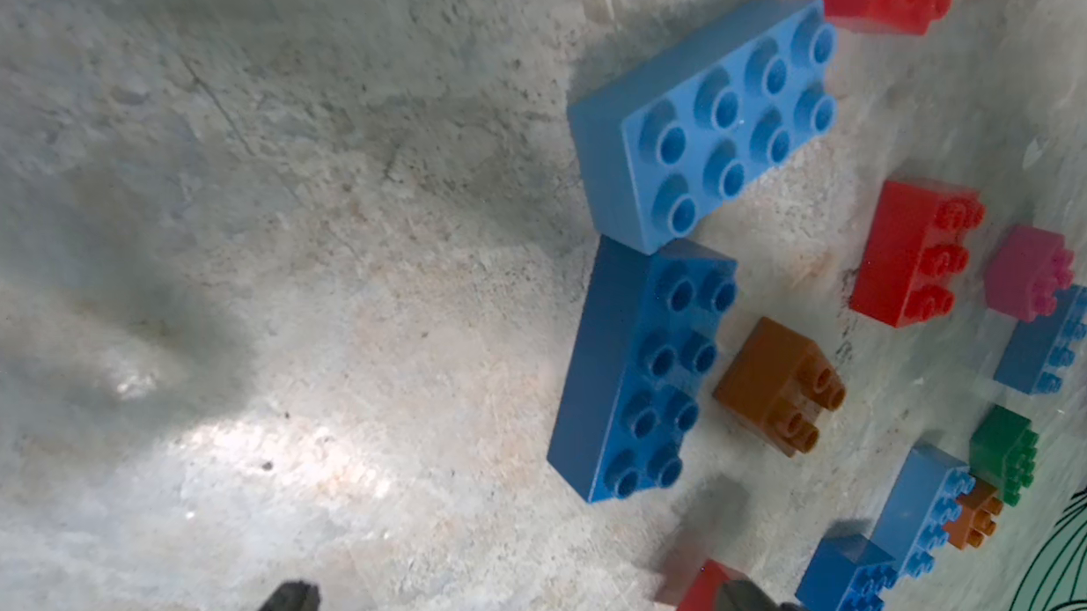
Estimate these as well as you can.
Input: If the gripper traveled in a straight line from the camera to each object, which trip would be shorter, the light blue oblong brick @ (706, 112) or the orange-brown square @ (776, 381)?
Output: The light blue oblong brick.
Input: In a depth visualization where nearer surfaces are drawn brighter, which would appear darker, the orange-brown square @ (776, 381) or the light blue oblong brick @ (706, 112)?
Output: The orange-brown square.
